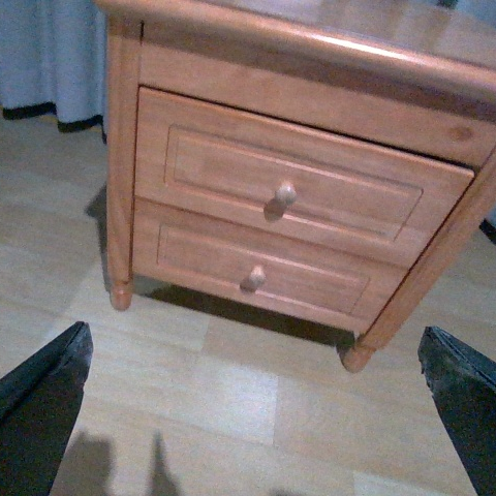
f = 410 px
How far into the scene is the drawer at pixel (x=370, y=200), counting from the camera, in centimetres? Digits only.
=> 46
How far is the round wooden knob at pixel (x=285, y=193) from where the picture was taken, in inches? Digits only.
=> 18
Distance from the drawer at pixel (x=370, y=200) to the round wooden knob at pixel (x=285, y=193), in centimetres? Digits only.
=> 9
